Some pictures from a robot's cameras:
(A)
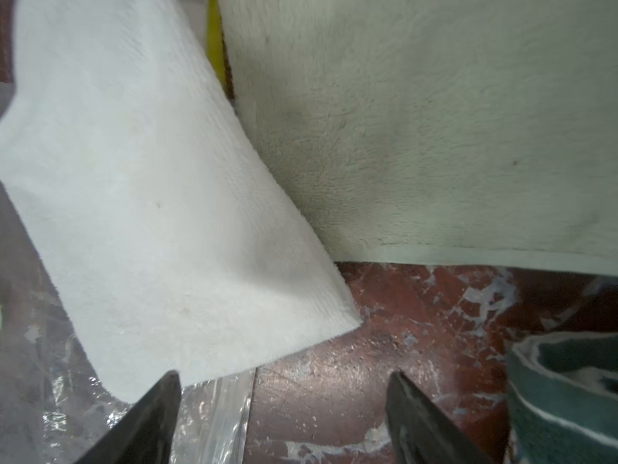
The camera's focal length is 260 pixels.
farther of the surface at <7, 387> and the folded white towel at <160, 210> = the surface at <7, 387>
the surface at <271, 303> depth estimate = 0.129 m
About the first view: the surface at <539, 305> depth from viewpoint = 0.152 m
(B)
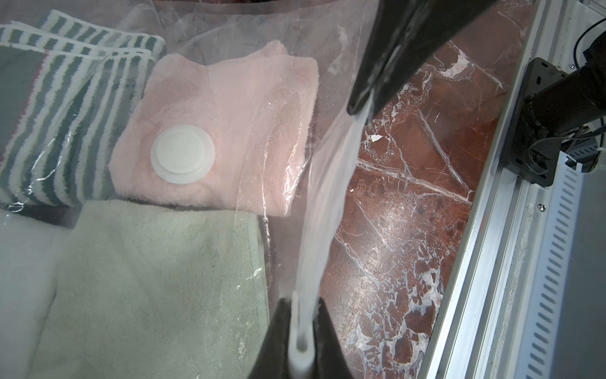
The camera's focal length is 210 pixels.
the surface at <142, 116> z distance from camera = 0.199 m
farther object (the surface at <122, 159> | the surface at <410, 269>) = the surface at <410, 269>
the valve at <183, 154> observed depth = 0.182 m
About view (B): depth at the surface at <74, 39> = 0.233 m
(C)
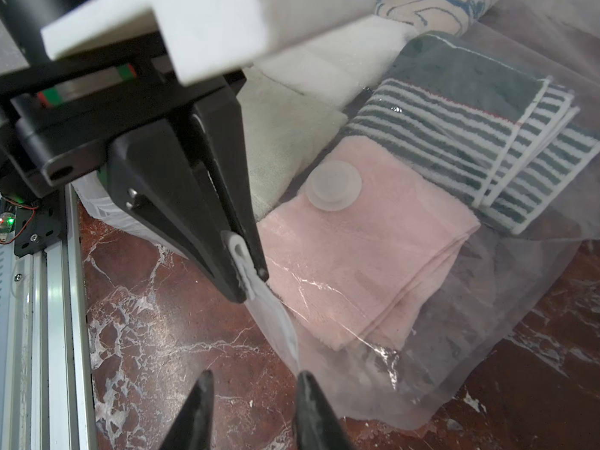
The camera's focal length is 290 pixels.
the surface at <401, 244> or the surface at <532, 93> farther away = the surface at <532, 93>
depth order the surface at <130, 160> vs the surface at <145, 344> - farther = the surface at <145, 344>
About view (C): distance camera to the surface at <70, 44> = 0.071 m
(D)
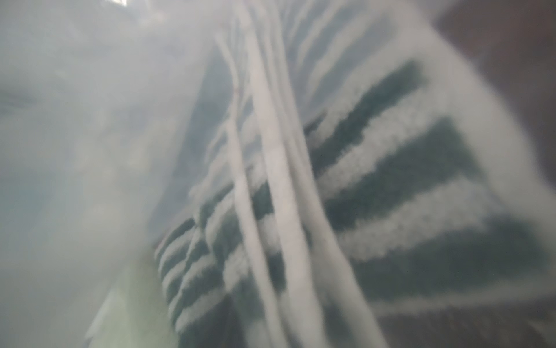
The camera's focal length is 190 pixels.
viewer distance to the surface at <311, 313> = 0.074 m
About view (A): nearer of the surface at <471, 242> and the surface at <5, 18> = the surface at <471, 242>
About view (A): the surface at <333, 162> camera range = 0.134 m
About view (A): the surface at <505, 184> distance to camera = 0.125 m
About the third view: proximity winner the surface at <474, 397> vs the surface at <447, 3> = the surface at <474, 397>
